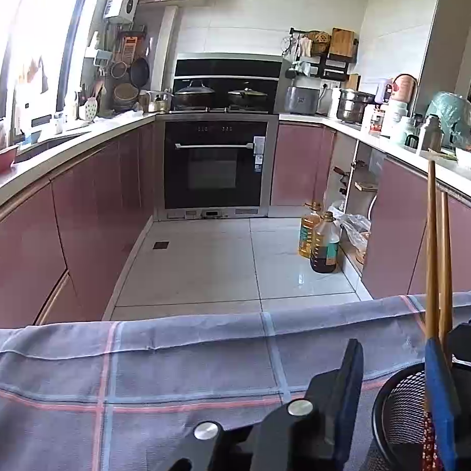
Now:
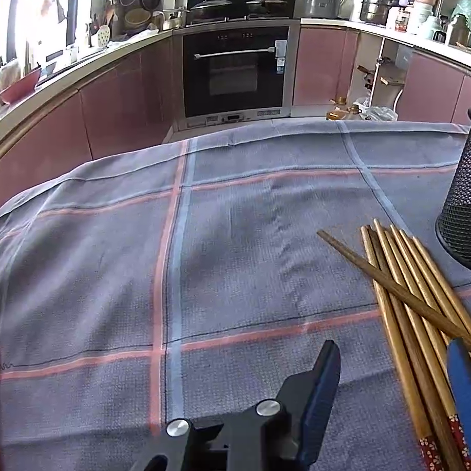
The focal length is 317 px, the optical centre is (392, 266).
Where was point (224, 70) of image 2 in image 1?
[204, 162]
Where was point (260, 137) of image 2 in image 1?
[181, 339]
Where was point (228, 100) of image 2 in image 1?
[207, 195]
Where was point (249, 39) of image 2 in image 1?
[228, 132]
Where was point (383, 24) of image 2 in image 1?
[358, 124]
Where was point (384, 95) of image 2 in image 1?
[358, 201]
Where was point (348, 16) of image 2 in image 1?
[326, 112]
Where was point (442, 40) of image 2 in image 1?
[414, 145]
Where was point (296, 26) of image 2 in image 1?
[274, 122]
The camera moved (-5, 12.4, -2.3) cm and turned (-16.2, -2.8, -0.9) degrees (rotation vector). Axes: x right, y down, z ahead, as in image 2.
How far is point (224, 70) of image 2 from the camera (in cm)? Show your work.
Same point in image 1: (204, 162)
Lens distortion: too large to triangulate
Depth ≈ 165.1 cm
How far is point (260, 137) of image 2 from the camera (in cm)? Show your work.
Same point in image 1: (181, 339)
Lens distortion: too large to triangulate
Depth ≈ 28.1 cm
